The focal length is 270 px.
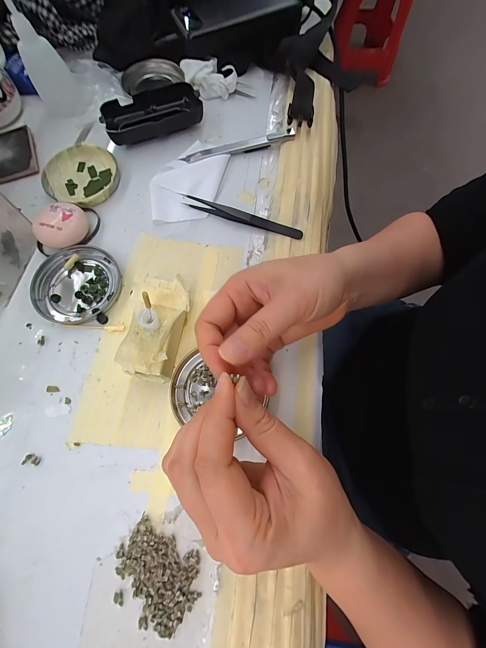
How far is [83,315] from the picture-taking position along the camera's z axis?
248 mm

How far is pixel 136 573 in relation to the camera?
7.37 inches

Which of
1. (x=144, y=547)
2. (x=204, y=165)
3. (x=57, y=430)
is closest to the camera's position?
(x=144, y=547)

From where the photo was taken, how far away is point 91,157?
302 millimetres

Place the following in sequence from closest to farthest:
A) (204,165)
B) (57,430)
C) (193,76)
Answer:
(57,430)
(204,165)
(193,76)

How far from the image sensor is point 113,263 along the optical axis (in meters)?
0.264

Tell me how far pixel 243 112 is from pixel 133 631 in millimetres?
493

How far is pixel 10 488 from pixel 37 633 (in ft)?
0.313

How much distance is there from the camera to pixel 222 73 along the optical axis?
33.1 cm

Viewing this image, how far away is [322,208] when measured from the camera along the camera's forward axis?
0.950ft

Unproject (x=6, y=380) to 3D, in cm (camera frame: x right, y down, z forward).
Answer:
(-20.4, 4.9, 23.1)

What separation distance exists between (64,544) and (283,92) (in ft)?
1.685

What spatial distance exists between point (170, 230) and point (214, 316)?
14.8cm

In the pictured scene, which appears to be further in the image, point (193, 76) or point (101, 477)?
point (193, 76)

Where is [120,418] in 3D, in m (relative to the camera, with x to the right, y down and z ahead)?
(-0.101, 0.078, 0.221)

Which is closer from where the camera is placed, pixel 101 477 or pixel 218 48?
pixel 101 477

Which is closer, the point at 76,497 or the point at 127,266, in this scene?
the point at 76,497

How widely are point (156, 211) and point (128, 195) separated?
4.2 cm

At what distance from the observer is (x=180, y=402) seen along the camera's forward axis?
0.740ft

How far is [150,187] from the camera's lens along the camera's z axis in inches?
11.45

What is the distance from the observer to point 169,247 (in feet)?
0.893

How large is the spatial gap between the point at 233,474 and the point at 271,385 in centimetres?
6.4

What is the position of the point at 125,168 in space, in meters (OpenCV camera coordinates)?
(-0.132, -0.174, 0.299)
